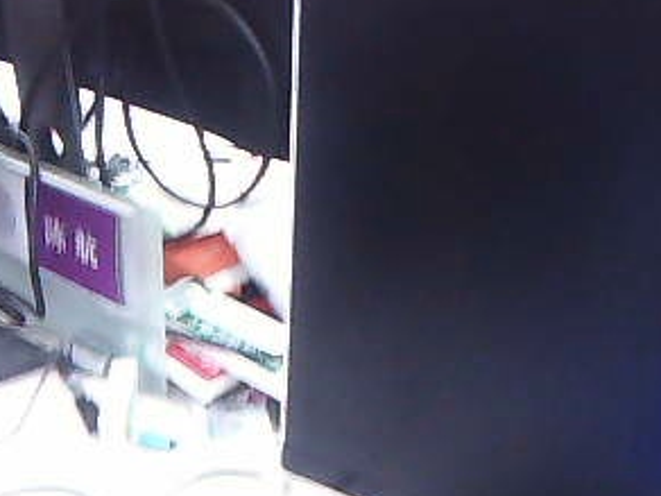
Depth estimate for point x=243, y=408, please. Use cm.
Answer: 85.5 cm
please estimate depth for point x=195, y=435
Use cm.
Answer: 81.8 cm
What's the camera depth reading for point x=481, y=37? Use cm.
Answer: 35.6 cm
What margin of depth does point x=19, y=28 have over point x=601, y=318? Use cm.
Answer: 59.6 cm
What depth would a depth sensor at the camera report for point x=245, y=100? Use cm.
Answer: 86.8 cm
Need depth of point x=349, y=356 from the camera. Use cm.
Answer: 43.3 cm
